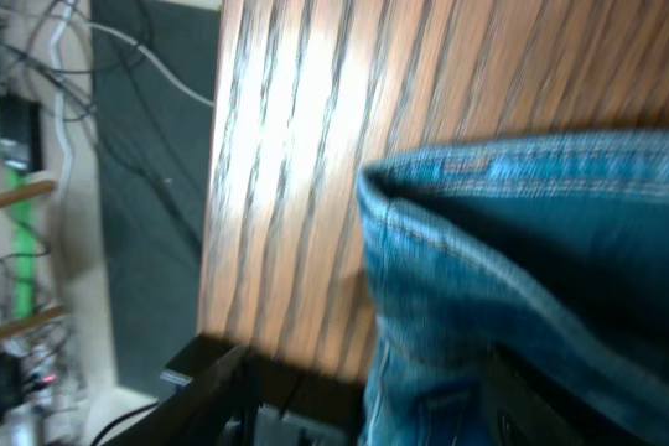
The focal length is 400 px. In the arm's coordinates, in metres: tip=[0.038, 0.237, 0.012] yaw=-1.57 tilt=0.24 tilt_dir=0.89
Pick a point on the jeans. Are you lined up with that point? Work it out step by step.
Jeans: at (566, 285)
Where the gripper would land: (379, 328)
Error right in the picture ≈ 0.047 m
Error up in the picture ≈ 0.017 m
Picture right, in the arm's axes = (cos(yaw), sin(yaw)) = (cos(-1.57), sin(-1.57)) = (0.001, -1.000)
Picture up, in the arm's axes = (-sin(yaw), cos(yaw)) = (1.000, 0.001)
Move = error right × picture right + error up × picture up = 0.047 × (0.001, -1.000) + 0.017 × (1.000, 0.001) = (0.017, -0.047) m
Goal = tip + move = (0.038, 0.237) + (0.017, -0.047) = (0.055, 0.190) m
Distance to move = √(0.017² + (-0.047)²) = 0.050 m
Lined up (within 0.02 m)? 0.050 ≥ 0.02, so no
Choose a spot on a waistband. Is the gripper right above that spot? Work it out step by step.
Waistband: at (530, 167)
Where the gripper would land: (379, 328)
Error right in the picture ≈ 0.035 m
Error up in the picture ≈ 0.045 m
Picture right, in the arm's axes = (cos(yaw), sin(yaw)) = (cos(-1.57), sin(-1.57)) = (0.001, -1.000)
Picture up, in the arm's axes = (-sin(yaw), cos(yaw)) = (1.000, 0.001)
Move = error right × picture right + error up × picture up = 0.035 × (0.001, -1.000) + 0.045 × (1.000, 0.001) = (0.045, -0.035) m
Goal = tip + move = (0.038, 0.237) + (0.045, -0.035) = (0.083, 0.202) m
Distance to move = √(0.045² + (-0.035)²) = 0.057 m
Lined up (within 0.02 m)? 0.057 ≥ 0.02, so no
